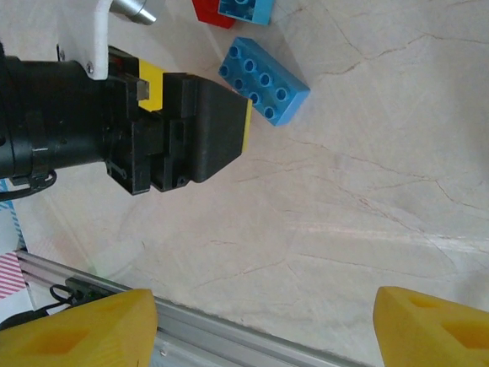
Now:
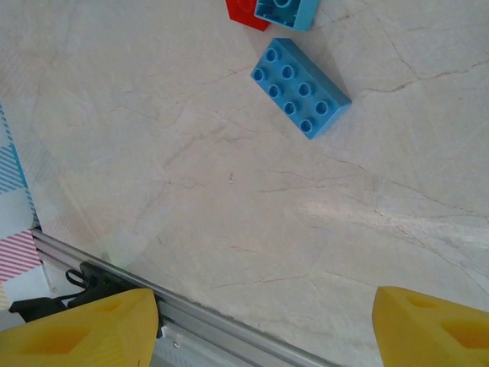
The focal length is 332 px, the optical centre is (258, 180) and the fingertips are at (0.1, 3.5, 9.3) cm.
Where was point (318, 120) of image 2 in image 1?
[279, 106]
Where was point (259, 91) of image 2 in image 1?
[226, 86]
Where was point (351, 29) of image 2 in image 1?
[305, 20]
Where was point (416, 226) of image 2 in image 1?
[376, 197]
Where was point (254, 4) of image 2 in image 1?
[217, 3]
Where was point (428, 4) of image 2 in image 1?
out of view
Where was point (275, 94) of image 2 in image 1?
[240, 86]
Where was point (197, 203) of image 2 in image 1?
[177, 201]
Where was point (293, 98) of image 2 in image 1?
[256, 88]
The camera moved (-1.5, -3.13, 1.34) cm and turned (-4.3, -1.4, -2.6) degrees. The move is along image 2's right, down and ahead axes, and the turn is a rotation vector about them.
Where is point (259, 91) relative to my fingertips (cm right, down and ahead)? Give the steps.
In image 1: (226, 86)
Lens distortion: small
With the camera's turn undone = (226, 86) rotated by (4.3, 1.4, 2.6) degrees = (238, 57)
Shift in y = 57 - 91 = -34 px
Pixels from centre = 57 - 180 = -123 px
Depth = (focal length * move down - pixels from centre * move ahead) / shift = (332 * (-3.13) - (-123) * 1.34) / (-34) = (-1039.16 - (-164.82)) / (-34) = -874.34 / (-34) = 25.7 cm
Right of the camera = (x - centre x) * depth / focal length = (259 - 258) * 25.7 / 332 = 0.1 cm
Down from the camera = (y - centre y) * depth / focal length = (91 - 180) * 25.7 / 332 = -6.9 cm
Offset = (right, down, depth) - fingertips = (0.1, -6.9, 25.7) - (0.1, 3.5, 9.3) = (0.0, -10.4, 16.4) cm
Is that point where the fingertips would close? no
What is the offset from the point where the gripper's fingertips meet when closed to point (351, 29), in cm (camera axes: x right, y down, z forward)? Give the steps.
In image 1: (305, 20)
Lens distortion: small
With the camera's turn undone = (305, 20) rotated by (4.3, 1.4, 2.6) degrees = (324, -10)
Shift in y = -10 - 29 = -39 px
Pixels from centre = -10 - 180 = -190 px
Depth = (focal length * move down - pixels from centre * move ahead) / shift = (332 * (-3.13) - (-190) * 1.34) / (-39) = (-1039.16 - (-254.6)) / (-39) = -784.56 / (-39) = 20.1 cm
Right of the camera = (x - centre x) * depth / focal length = (351 - 258) * 20.1 / 332 = 5.6 cm
Down from the camera = (y - centre y) * depth / focal length = (29 - 180) * 20.1 / 332 = -9.1 cm
Offset = (right, down, depth) - fingertips = (5.6, -9.1, 20.1) - (0.1, 3.5, 9.3) = (5.5, -12.6, 10.8) cm
Is that point where the fingertips would close? no
